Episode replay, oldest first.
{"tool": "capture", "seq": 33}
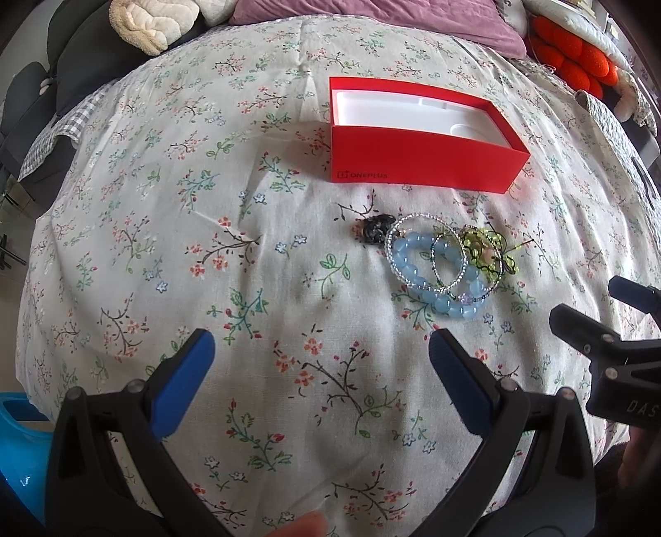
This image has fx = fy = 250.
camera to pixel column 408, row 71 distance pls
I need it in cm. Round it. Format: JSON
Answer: {"value_cm": 28}
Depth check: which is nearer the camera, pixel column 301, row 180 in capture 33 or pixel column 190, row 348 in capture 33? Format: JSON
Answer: {"value": "pixel column 190, row 348 in capture 33"}
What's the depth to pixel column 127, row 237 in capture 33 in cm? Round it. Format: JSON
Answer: {"value_cm": 19}
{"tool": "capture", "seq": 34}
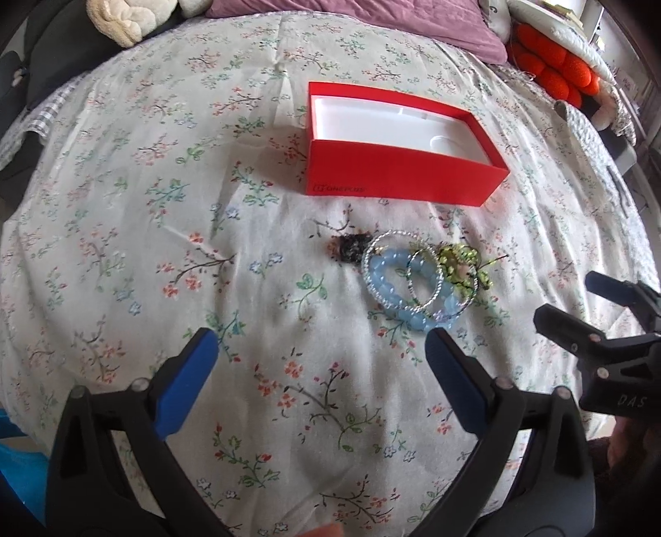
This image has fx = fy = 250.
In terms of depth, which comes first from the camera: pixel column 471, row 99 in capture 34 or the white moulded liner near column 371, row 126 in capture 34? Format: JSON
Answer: {"value": "white moulded liner near column 371, row 126 in capture 34"}
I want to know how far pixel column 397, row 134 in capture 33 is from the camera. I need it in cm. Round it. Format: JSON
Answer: {"value_cm": 16}
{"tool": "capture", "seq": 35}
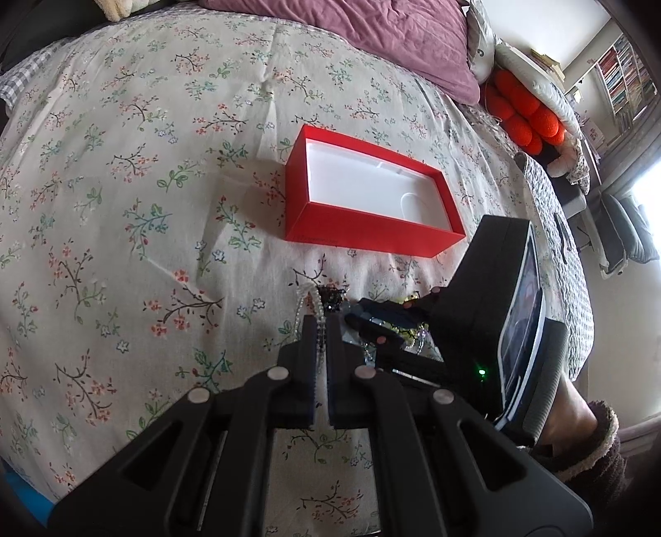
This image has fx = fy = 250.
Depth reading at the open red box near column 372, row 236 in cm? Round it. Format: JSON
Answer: {"value_cm": 22}
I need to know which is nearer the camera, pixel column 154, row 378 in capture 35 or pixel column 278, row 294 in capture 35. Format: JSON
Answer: {"value": "pixel column 154, row 378 in capture 35"}
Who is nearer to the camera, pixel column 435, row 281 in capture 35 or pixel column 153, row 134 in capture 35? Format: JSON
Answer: {"value": "pixel column 153, row 134 in capture 35"}
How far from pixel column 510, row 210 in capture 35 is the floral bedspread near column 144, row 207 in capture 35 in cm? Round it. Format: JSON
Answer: {"value_cm": 62}
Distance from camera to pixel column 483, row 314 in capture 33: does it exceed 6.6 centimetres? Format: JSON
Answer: {"value": true}
